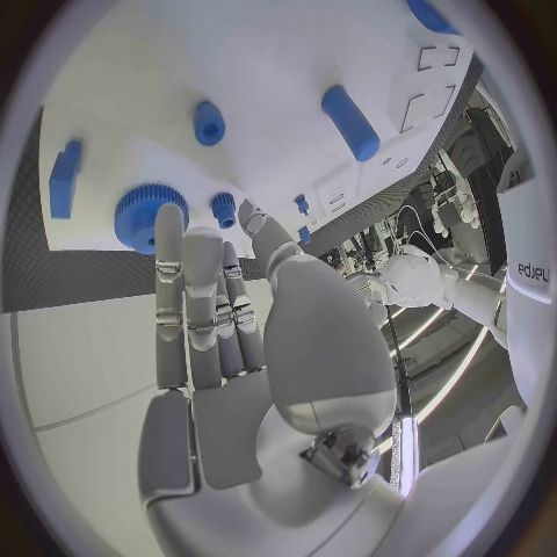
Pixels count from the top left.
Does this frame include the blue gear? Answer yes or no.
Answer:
Yes.
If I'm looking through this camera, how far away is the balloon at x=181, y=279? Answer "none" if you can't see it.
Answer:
none
